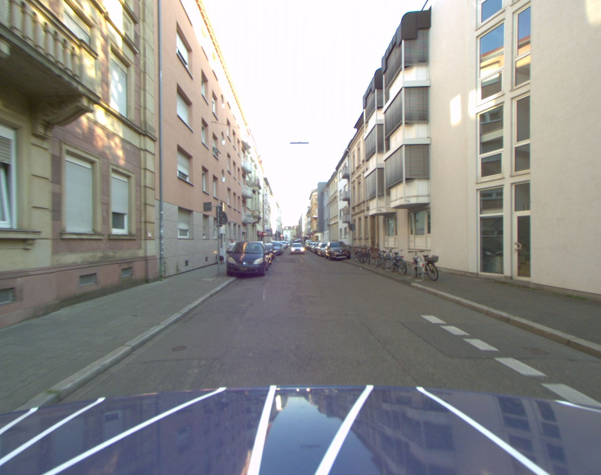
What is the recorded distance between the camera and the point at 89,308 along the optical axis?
630 cm

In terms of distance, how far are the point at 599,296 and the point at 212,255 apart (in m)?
15.9

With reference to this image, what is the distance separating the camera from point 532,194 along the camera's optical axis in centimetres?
880

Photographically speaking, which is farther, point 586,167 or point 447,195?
point 447,195

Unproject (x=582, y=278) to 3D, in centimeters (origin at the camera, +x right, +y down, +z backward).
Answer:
(655, 97, -742)

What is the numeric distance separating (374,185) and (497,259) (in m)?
9.30

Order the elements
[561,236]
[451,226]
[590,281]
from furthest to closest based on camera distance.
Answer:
[451,226] > [561,236] > [590,281]

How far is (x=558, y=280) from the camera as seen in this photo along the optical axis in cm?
802

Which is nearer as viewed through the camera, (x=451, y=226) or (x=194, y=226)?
(x=451, y=226)

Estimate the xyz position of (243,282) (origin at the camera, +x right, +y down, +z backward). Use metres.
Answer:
(-2.51, 1.92, -11.95)

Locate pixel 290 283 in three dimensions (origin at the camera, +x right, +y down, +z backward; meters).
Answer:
(-0.46, 1.81, -11.19)

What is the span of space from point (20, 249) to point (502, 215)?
13658 millimetres

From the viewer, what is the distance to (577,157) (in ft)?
24.9

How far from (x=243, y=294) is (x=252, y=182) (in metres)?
28.6

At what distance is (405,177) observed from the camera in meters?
14.7

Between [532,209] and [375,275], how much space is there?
7026mm

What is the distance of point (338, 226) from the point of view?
43337 mm

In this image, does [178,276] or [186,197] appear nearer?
[178,276]

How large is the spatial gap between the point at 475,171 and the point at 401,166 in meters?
4.06

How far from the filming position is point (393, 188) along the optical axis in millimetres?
16653

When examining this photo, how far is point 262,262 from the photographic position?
41.1 ft

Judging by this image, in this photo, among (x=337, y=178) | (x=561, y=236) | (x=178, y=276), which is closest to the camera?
(x=561, y=236)

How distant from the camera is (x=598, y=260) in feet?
23.1
